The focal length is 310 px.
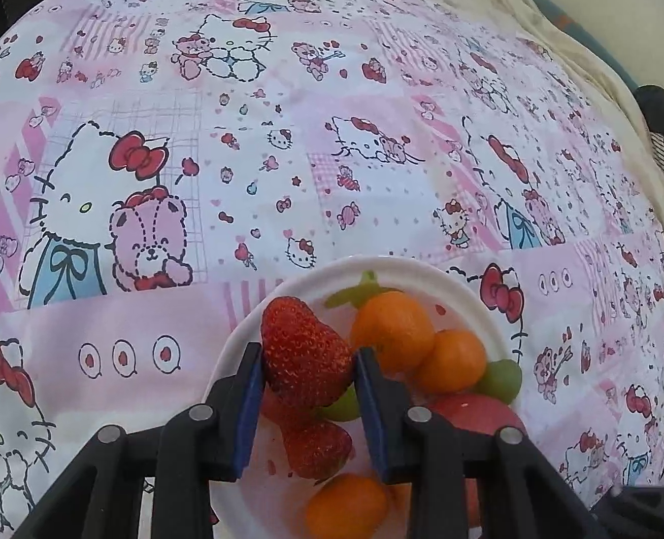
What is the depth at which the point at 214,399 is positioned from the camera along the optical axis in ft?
0.262

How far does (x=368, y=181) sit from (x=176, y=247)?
0.128 m

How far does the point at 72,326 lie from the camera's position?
115mm

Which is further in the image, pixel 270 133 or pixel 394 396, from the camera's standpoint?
pixel 270 133

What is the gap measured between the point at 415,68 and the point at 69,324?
373mm

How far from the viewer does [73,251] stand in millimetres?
122

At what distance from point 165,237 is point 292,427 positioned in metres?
0.115

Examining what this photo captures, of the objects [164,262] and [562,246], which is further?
[562,246]

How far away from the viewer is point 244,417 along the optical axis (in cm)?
7.5

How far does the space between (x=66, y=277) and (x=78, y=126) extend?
0.391 ft

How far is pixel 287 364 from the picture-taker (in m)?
0.102

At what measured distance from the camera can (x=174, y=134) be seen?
0.567ft

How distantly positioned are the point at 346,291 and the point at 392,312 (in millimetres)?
30

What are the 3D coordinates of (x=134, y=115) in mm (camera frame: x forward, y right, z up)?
(168, -136, 110)

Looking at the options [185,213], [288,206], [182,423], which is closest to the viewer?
[182,423]

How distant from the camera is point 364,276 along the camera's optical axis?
0.172 meters

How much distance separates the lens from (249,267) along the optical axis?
157 mm

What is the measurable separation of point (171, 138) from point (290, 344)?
0.158 meters

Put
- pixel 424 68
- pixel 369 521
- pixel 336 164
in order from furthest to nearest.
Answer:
pixel 424 68 > pixel 336 164 > pixel 369 521

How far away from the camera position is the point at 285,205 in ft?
0.587

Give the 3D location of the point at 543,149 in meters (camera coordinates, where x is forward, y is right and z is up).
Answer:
(0.309, 0.271, 0.151)

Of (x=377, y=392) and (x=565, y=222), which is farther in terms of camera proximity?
(x=565, y=222)

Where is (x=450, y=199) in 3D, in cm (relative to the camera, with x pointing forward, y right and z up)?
(21.8, 8.8, 5.2)
